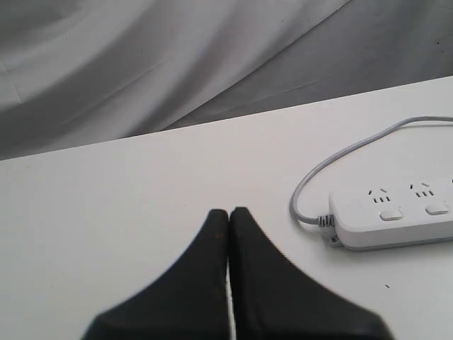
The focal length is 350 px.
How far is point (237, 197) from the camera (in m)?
0.459
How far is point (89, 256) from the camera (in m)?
0.424
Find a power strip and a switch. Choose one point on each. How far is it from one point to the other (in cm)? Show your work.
Power strip: pixel (411, 212), depth ≈ 32.7 cm
Switch: pixel (387, 215), depth ≈ 32.7 cm
Offset across the image ≈ 2.2 cm
Depth offset = 32.7 - 32.7 = 0.0 cm
Total distance = √(offset across the image² + depth offset²) = √(2.2² + 0.0²) = 2.2 cm
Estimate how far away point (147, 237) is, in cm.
42.9
